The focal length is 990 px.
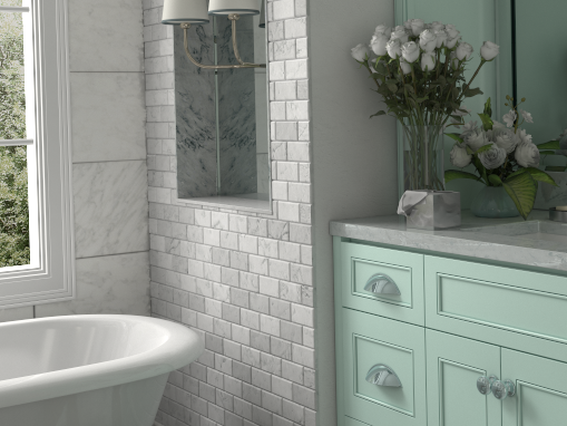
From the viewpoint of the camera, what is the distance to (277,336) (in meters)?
3.40

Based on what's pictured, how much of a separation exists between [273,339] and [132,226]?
3.34 feet

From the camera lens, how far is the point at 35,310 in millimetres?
3962

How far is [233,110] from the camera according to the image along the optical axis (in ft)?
12.8

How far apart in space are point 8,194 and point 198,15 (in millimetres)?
5828

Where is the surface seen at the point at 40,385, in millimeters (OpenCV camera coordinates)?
(-682, 481, 2847)

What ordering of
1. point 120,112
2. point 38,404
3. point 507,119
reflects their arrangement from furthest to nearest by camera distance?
1. point 120,112
2. point 507,119
3. point 38,404

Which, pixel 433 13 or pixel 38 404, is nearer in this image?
pixel 38 404

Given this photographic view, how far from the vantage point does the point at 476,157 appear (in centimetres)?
318

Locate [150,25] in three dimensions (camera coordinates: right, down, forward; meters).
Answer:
(-0.55, -0.78, 4.07)

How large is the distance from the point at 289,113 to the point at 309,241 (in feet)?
1.40

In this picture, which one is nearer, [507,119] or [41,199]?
[507,119]

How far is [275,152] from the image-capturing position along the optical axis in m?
3.33

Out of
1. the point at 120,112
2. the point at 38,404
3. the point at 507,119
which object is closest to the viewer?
the point at 38,404

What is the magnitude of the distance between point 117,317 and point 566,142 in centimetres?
173

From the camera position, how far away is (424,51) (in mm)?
2948

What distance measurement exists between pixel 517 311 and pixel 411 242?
425 mm

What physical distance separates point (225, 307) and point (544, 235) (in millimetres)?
1225

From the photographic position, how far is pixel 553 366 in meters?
2.47

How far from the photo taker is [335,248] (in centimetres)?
321

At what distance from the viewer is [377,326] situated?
10.0 ft

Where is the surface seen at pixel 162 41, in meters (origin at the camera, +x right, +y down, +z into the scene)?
(-0.49, -0.69, 3.98)

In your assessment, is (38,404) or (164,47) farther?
(164,47)
